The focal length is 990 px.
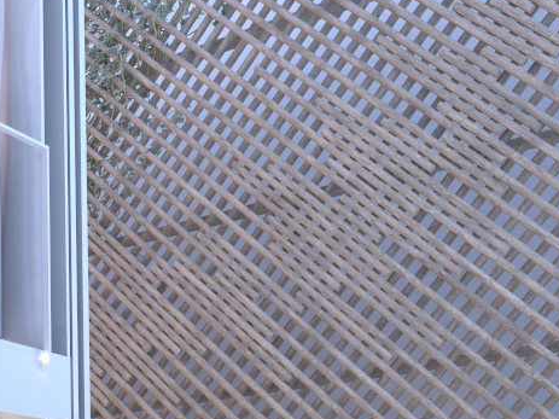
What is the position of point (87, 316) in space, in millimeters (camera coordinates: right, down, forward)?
(-477, 258, 2491)

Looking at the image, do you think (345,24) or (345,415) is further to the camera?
(345,24)

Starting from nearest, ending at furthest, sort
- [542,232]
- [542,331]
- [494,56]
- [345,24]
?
[542,232]
[494,56]
[345,24]
[542,331]

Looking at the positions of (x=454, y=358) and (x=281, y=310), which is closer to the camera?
(x=454, y=358)

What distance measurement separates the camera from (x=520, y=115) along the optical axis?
13.0 feet

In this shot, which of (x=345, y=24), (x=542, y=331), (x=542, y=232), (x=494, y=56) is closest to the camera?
(x=542, y=232)

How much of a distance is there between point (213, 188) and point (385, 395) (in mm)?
1273

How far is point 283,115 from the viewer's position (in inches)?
174

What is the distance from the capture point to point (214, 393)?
13.8 ft

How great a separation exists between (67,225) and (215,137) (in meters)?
2.06

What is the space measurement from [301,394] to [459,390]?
1.21 meters

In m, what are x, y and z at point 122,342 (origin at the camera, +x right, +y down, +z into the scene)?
(-0.69, 0.57, 4.43)

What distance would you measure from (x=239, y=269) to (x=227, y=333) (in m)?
0.27

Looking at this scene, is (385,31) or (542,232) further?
(385,31)

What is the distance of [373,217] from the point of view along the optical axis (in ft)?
13.4

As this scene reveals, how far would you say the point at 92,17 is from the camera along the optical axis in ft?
16.6

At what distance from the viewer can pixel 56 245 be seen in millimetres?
2513

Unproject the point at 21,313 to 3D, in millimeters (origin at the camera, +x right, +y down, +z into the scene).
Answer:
(-623, 240, 2403)

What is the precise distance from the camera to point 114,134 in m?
4.88

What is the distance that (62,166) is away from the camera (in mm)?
2577

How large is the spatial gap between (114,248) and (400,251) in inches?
59.1

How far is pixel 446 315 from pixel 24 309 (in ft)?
10.1

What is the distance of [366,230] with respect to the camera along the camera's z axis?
4.08 metres
